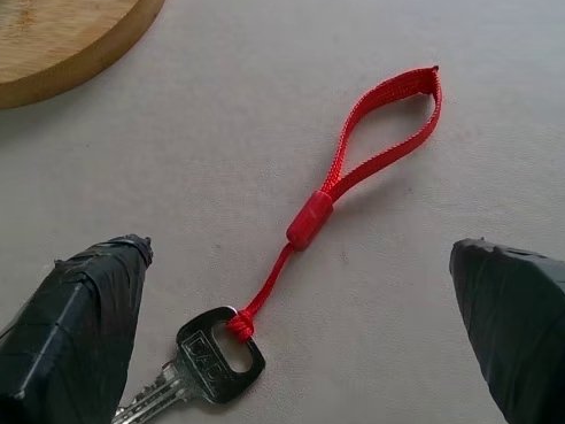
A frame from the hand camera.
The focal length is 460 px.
**Please report the distance between the lens and the red keychain near <371, 148>.
Options: 9.7cm | 14.8cm**
14.8cm

**Please report the distance between the lens and the surface at <300, 320>.
Options: 6.8cm | 3.6cm | 1.9cm | 12.9cm**
12.9cm

**Please report the distance between the lens and the surface at <425, 222>.
Options: 6.6cm | 13.8cm**
13.8cm

**Please report the distance between the lens and the surface at <331, 411>.
Options: 23.3cm | 11.9cm**
11.9cm

